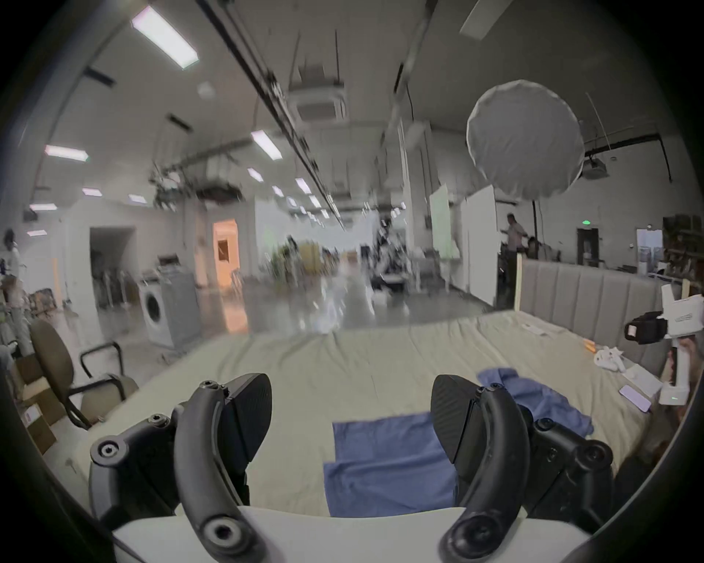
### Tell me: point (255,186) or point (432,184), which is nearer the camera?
point (432,184)

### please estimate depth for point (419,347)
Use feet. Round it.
~3 ft

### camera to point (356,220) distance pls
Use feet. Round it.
~26 ft

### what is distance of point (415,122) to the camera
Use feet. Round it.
~11 ft

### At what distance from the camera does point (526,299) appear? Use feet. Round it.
~3 ft

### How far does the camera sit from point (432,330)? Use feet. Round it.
~3 ft

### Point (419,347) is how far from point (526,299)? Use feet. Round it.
~3 ft

